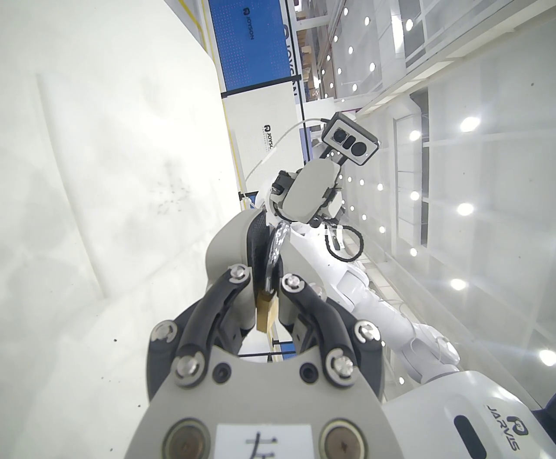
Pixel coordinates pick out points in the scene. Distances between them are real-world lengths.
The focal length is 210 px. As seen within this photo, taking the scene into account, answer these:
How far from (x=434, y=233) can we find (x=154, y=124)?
22.674 feet

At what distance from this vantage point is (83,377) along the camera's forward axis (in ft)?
0.51

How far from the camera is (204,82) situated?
1.630 ft

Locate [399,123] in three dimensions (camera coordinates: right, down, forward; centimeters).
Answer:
(354.1, -291.1, 550.9)

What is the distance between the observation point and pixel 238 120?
9.707 ft

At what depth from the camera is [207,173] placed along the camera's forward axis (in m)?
0.46

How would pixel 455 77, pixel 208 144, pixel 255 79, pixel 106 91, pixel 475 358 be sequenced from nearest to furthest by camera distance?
pixel 106 91 < pixel 208 144 < pixel 255 79 < pixel 455 77 < pixel 475 358

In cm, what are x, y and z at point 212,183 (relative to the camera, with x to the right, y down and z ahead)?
(-13.5, -10.9, 48.6)

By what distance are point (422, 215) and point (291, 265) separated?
278.47 inches

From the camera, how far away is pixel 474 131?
4001 mm

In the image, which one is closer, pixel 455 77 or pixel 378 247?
pixel 455 77

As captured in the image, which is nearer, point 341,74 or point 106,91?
point 106,91

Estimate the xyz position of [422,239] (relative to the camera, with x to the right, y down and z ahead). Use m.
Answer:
(4.364, 0.274, 5.806)

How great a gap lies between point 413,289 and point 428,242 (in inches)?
64.23

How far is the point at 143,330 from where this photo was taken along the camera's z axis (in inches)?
9.00

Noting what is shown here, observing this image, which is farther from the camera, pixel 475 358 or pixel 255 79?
pixel 475 358

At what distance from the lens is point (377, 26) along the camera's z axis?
5015 mm

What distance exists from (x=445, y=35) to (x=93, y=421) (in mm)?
6615

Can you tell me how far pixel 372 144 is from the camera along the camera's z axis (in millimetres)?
254

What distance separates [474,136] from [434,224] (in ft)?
7.38

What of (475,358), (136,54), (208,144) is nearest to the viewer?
(136,54)

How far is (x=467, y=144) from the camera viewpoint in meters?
4.22

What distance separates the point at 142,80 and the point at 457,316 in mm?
7652
